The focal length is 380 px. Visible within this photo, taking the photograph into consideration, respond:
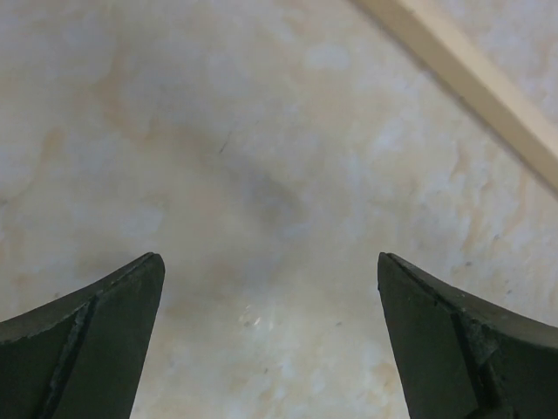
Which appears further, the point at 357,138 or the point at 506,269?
the point at 506,269

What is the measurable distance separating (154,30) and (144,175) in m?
0.067

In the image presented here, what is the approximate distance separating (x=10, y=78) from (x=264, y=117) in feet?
0.371

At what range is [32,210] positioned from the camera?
0.159m

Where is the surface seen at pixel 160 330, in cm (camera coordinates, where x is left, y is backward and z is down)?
(5.7, -18.1, 5.9)

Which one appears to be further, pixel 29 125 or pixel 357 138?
pixel 357 138

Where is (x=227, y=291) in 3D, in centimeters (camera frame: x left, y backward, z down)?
(2.6, -19.2, 4.2)

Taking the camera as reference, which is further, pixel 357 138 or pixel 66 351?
pixel 357 138

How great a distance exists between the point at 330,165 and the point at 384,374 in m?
0.130

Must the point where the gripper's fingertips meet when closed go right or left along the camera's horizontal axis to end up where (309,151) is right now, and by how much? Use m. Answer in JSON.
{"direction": "right", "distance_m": 0.021}

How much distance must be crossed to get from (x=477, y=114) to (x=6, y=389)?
26.6cm

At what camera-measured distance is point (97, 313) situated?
90mm

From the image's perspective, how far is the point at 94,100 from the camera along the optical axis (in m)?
0.166

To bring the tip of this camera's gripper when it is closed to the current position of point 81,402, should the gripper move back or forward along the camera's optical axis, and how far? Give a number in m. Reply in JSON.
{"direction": "back", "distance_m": 0.066}

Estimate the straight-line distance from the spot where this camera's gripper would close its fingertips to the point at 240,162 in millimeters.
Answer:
62

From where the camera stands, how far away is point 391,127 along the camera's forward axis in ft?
0.723

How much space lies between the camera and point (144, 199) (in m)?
0.175

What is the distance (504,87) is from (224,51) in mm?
161

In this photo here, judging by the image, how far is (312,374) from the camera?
21.1 centimetres

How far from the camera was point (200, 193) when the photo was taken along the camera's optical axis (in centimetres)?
18.4

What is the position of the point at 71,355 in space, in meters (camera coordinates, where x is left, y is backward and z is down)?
(0.044, -0.078, 0.031)

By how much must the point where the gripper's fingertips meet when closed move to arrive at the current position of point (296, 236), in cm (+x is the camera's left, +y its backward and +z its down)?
(-1.3, -5.4, -0.5)

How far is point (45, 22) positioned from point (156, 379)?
170mm

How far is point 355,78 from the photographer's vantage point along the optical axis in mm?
211

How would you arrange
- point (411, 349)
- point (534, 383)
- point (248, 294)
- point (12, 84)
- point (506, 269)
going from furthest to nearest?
point (506, 269) → point (248, 294) → point (12, 84) → point (411, 349) → point (534, 383)

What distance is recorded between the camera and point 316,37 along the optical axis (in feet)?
0.661

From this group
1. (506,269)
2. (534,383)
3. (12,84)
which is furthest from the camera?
(506,269)
